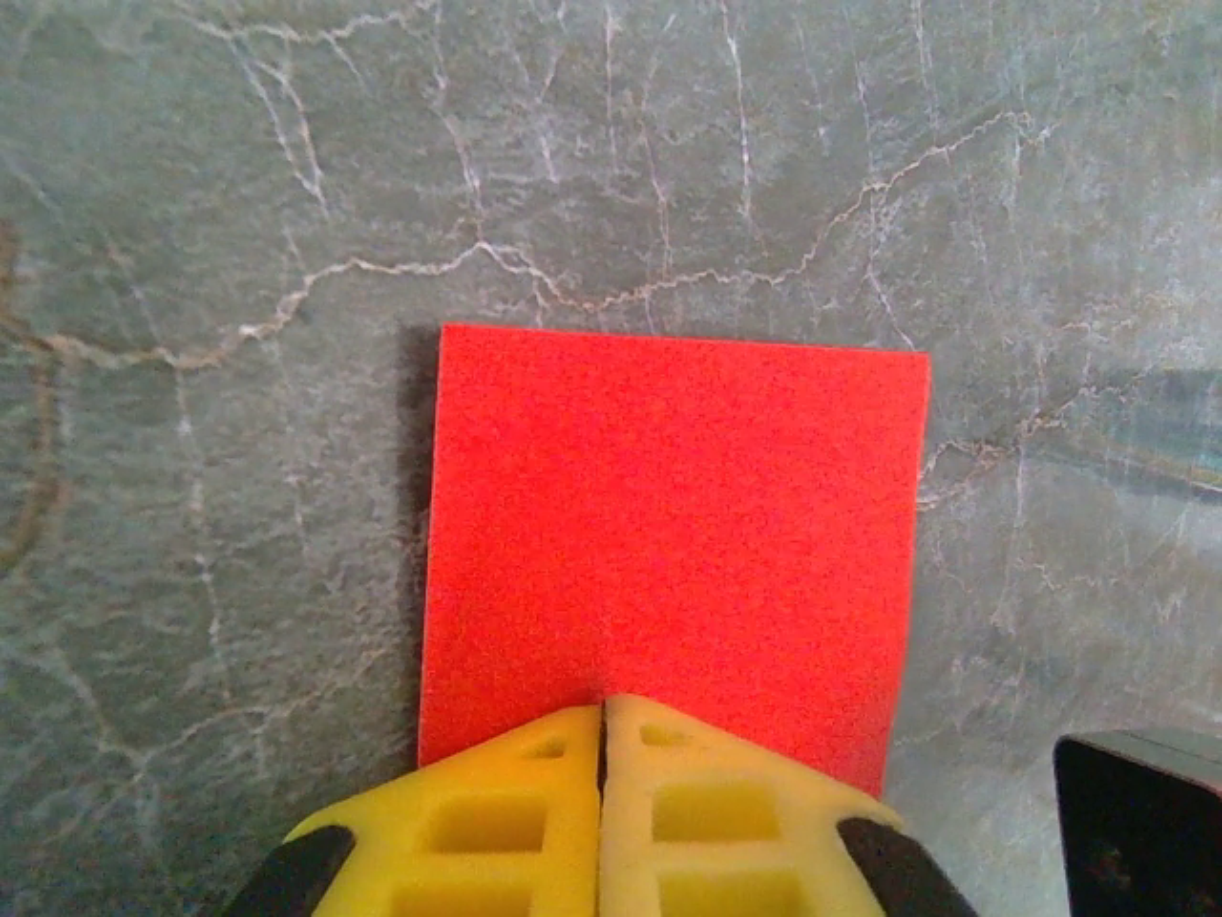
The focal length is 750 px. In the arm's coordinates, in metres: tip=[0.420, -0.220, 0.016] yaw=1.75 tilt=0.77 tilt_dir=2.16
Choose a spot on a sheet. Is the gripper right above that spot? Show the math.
Sheet: at (678, 535)
Where the gripper would land: (602, 733)
Error right in the image ≈ 0.012 m
Error up in the image ≈ 0.024 m
Image right, in the arm's axes = (cos(yaw), sin(yaw)) = (cos(1.75), sin(1.75)) = (-0.178, 0.984)
Image up, in the arm's axes = (-sin(yaw), cos(yaw)) = (-0.984, -0.178)
Move = error right × image right + error up × image up = 0.012 × (-0.178, 0.984) + 0.024 × (-0.984, -0.178) = (-0.026, 0.008) m
Goal = tip + move = (0.420, -0.220) + (-0.026, 0.008) = (0.394, -0.212) m
Distance to move = √((-0.026)² + 0.008²) = 0.027 m
Lined up (within 0.02 m)? 0.027 ≥ 0.02, so no
